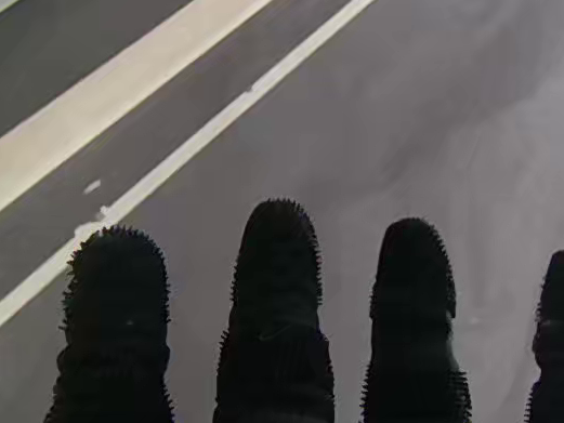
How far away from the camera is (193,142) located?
0.53 meters

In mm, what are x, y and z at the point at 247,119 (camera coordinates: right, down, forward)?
(-28, -83, 544)

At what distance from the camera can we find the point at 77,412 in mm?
95

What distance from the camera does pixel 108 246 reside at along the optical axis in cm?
10.9

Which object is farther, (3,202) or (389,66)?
(389,66)

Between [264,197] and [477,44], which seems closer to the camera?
[264,197]

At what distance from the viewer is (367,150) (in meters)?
0.58

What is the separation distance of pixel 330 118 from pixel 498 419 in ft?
1.21

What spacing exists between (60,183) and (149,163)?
0.07 meters

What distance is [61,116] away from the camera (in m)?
0.49

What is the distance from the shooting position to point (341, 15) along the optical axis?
58.4cm

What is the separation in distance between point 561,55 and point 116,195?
0.54 metres

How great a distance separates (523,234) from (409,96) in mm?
211

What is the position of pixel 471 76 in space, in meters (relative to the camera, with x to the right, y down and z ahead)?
(0.214, -0.153, 0.636)

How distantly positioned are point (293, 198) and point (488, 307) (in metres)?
0.25

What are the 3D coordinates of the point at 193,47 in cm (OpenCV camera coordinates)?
(-7.3, -14.2, 53.0)

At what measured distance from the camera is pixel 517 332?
0.64m

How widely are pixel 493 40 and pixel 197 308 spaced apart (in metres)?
0.44

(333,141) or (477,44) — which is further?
(477,44)

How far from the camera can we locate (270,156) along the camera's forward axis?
21.62 inches

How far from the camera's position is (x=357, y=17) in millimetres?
590

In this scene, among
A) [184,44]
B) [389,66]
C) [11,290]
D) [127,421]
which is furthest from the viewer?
[389,66]

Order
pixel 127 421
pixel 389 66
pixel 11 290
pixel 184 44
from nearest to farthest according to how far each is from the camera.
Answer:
1. pixel 127 421
2. pixel 11 290
3. pixel 184 44
4. pixel 389 66
